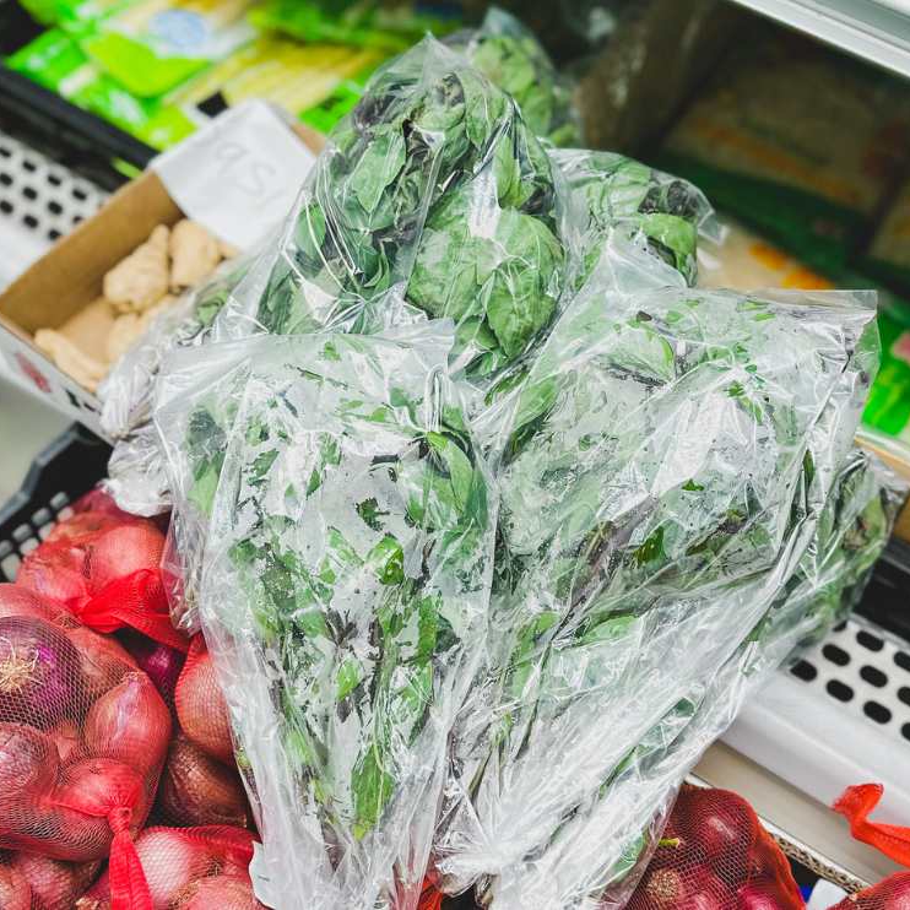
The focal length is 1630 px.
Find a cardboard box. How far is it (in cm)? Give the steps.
Pixel: (91, 259)
Edge pixels: (11, 362), (294, 124)
Apparent span = sqrt((294 - 11)^2 + (362 - 124)^2) = 370 px
Real span: about 23.4 cm
Distance = focal length * real span / apparent span = 1630 * 23.4 / 370 = 103.1 cm
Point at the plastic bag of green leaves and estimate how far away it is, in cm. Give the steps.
Pixel: (637, 563)
Edge pixels: (504, 903), (743, 298)
Apparent span = sqrt((743 - 504)^2 + (903 - 298)^2) = 650 px
Real span: about 31.4 cm
Distance = focal length * real span / apparent span = 1630 * 31.4 / 650 = 78.7 cm
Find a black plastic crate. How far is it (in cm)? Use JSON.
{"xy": [21, 515], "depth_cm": 95.2}
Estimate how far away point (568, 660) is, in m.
0.790
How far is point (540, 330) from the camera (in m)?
0.827
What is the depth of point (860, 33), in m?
0.807
